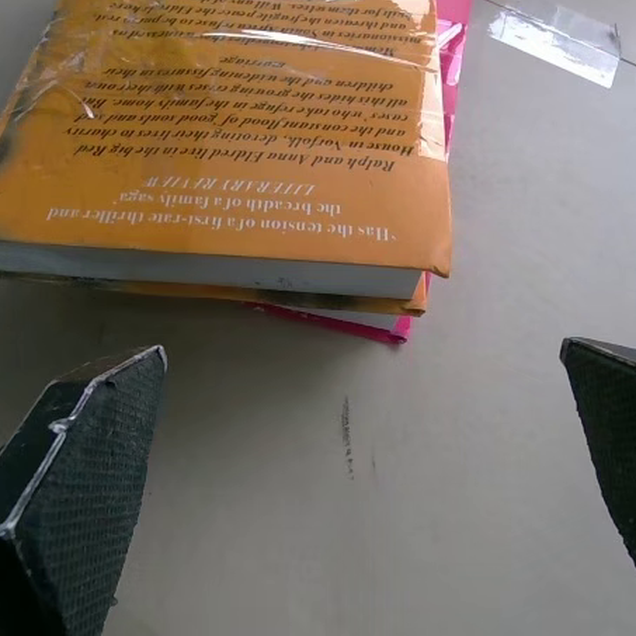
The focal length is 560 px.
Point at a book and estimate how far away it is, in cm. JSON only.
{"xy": [239, 115], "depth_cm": 15.6}
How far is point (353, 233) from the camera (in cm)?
13.9
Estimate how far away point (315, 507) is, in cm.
15.0
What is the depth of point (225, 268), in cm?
14.1
